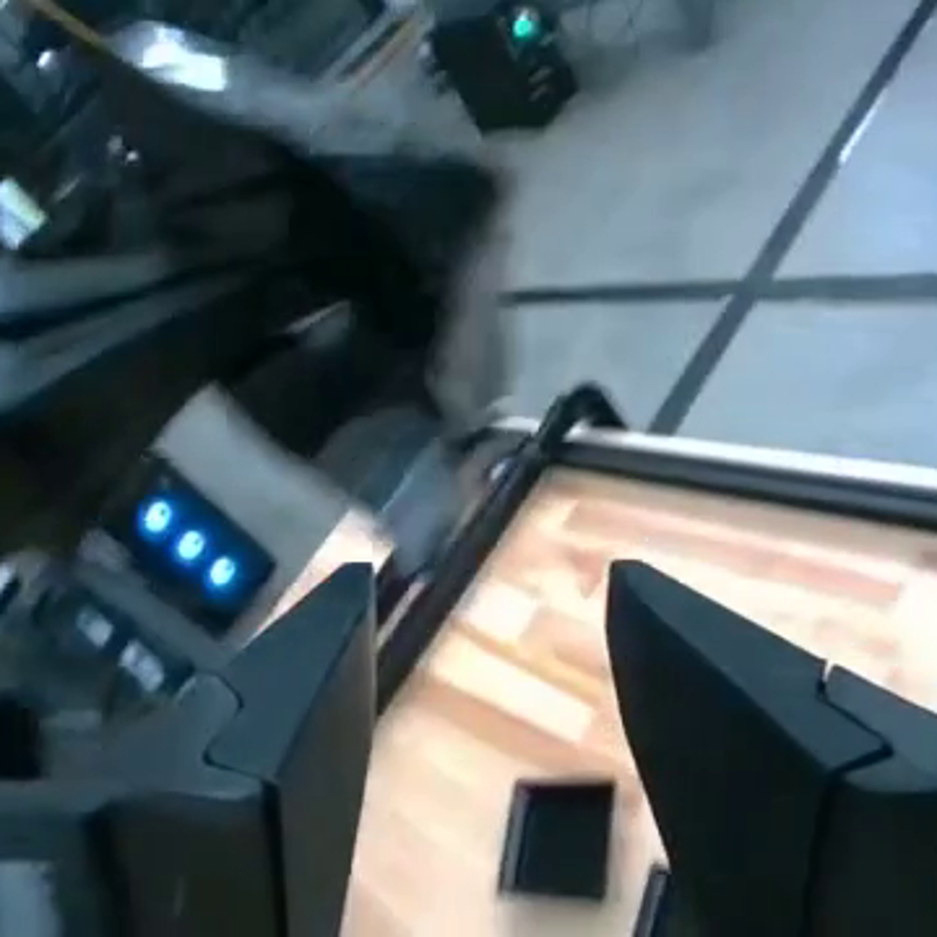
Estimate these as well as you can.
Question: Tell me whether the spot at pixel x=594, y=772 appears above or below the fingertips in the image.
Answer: below

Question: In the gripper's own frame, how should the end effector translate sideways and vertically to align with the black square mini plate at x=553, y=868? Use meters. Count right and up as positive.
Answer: +0.054, -0.297

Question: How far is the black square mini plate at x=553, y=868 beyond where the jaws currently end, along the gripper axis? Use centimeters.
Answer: 24.2

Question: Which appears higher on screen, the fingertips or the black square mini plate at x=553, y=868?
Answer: the fingertips

